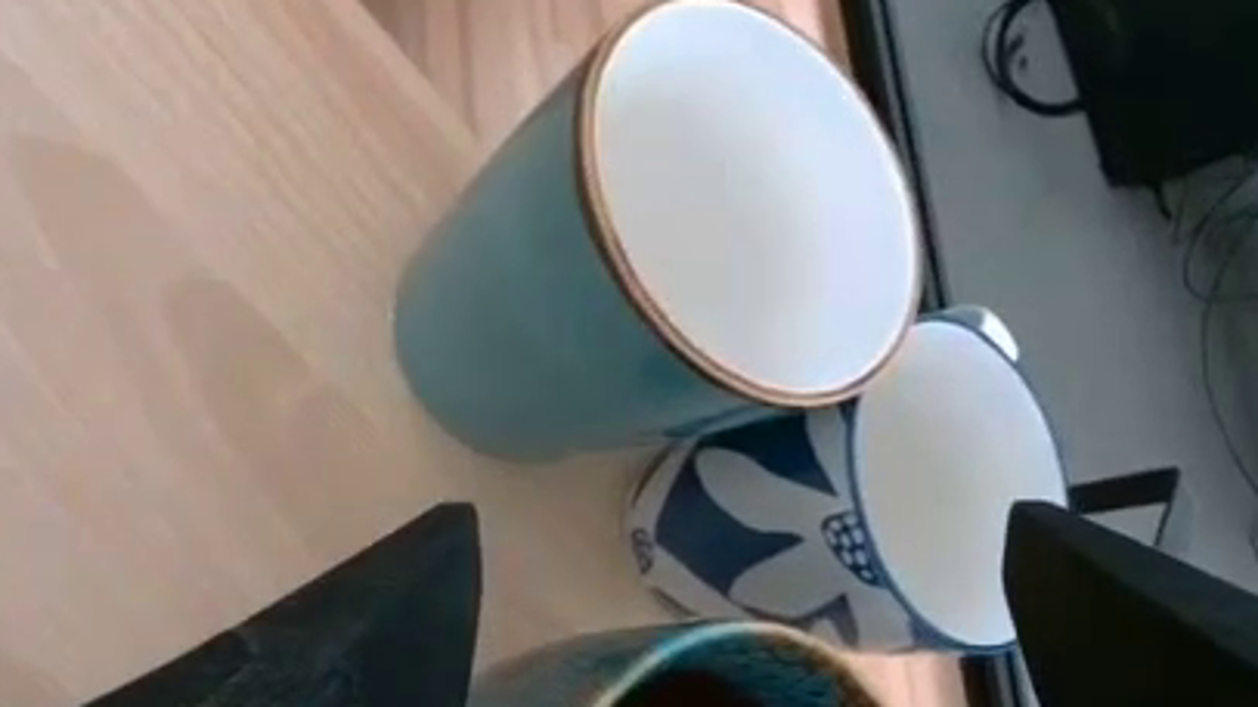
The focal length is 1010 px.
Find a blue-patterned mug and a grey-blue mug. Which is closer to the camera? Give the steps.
Blue-patterned mug: at (816, 519), depth ≈ 24.1 cm
Grey-blue mug: at (658, 280), depth ≈ 19.7 cm
Compare the depths: 19.7 < 24.1
Closer to the camera: grey-blue mug
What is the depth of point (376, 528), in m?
0.276
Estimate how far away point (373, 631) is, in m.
0.074
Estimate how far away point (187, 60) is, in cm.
27.5
